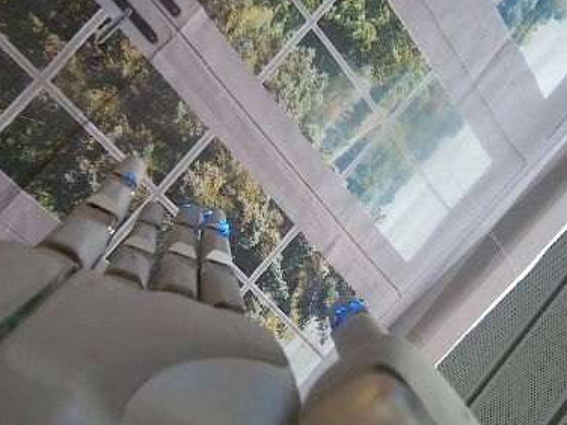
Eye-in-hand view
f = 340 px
- pixel (24, 178) vs pixel (269, 187) nearer camera: Pixel (24, 178).
- camera-to-pixel (294, 360) distance: 58.8 cm.
- camera depth of pixel (79, 98): 40.4 cm.
- depth to pixel (548, 383): 117.6 cm.
- pixel (92, 100) z distance from camera: 41.1 cm.
- camera range to pixel (80, 32): 39.5 cm.
